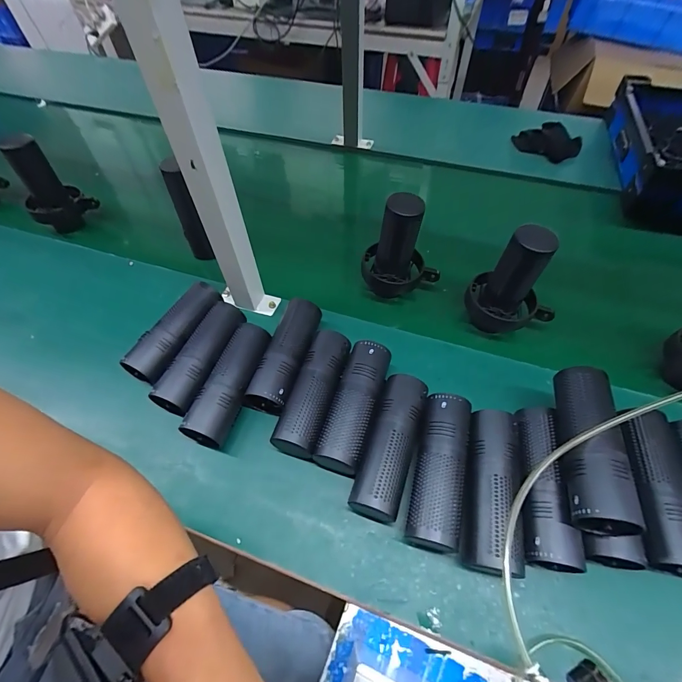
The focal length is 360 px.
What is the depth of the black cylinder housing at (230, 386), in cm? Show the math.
Edges: (257, 325), (198, 442)
Physical span: about 17.5 cm
Span in the image = sqrt((257 - 198)^2 + (442 - 325)^2) = 131 px
Depth = focal length * physical span / span in the image = 360 * 17.5 / 131 = 48.1 cm
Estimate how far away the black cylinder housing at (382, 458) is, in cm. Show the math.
Edges: (407, 374), (371, 519)
Physical span: about 17.9 cm
Span in the image = sqrt((407 - 371)^2 + (519 - 374)^2) = 149 px
Depth = focal length * physical span / span in the image = 360 * 17.9 / 149 = 43.2 cm
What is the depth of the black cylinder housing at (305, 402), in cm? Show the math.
Edges: (334, 330), (289, 455)
Physical span: about 17.4 cm
Span in the image = sqrt((334 - 289)^2 + (455 - 330)^2) = 133 px
Depth = focal length * physical span / span in the image = 360 * 17.4 / 133 = 47.1 cm
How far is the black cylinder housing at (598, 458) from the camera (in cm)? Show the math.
Edges: (574, 366), (611, 535)
Physical span: about 17.8 cm
Span in the image = sqrt((611 - 574)^2 + (535 - 366)^2) = 173 px
Depth = focal length * physical span / span in the image = 360 * 17.8 / 173 = 37.0 cm
